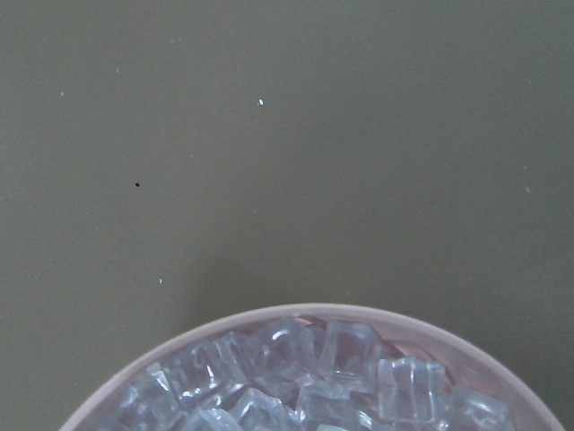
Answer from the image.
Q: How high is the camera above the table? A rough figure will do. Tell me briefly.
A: It's 23 cm up.
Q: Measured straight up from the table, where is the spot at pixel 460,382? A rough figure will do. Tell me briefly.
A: Its height is 6 cm.
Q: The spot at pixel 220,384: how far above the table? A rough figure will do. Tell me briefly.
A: It's 6 cm up.
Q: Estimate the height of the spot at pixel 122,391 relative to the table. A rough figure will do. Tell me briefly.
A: Its height is 7 cm.
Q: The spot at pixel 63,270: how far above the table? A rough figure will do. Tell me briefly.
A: Its height is 0 cm.
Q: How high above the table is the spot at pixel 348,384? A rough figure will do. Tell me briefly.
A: It's 6 cm up.
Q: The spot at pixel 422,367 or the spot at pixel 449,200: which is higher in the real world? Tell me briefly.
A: The spot at pixel 422,367 is higher.
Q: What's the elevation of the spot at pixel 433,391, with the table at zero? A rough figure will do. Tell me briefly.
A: It's 6 cm up.
